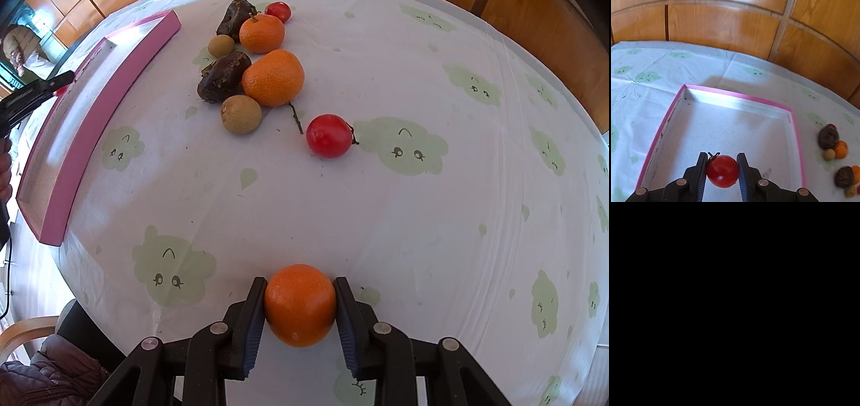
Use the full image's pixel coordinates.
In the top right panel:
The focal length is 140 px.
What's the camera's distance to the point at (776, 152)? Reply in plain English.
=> About 18.6 cm from the camera.
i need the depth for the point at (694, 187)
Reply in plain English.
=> Its depth is about 6.2 cm.
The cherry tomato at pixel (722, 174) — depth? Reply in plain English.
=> Estimated at 8.8 cm.
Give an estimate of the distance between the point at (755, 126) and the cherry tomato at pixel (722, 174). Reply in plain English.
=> About 13.1 cm, straight-line.
